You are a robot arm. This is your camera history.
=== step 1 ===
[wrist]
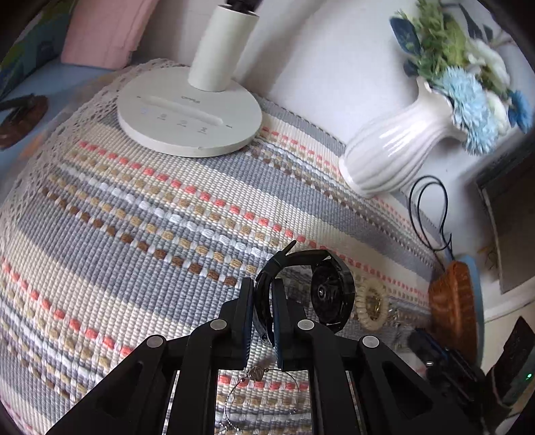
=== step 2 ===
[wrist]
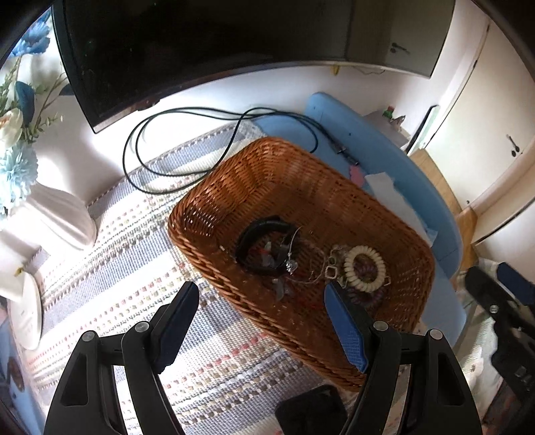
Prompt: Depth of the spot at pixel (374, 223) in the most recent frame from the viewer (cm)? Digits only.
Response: 23.1

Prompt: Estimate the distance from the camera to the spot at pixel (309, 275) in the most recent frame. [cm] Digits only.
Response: 22.7

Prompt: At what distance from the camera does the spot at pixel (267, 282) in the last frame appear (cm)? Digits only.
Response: 22.2

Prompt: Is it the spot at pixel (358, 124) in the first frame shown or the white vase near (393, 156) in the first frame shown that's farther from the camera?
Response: spot at pixel (358, 124) in the first frame shown

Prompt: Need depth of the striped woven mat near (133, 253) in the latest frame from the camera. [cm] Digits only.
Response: 24.5

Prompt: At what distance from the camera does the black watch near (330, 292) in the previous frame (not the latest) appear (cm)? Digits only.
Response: 12.4

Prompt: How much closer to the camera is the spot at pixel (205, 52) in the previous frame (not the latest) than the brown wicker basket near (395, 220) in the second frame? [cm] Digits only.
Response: 6.3

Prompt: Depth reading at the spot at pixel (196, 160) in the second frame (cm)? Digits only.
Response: 31.8

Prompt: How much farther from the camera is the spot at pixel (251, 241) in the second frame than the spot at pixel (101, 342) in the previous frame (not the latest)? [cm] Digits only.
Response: 15.1

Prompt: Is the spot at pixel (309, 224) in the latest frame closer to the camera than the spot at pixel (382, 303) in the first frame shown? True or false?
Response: false

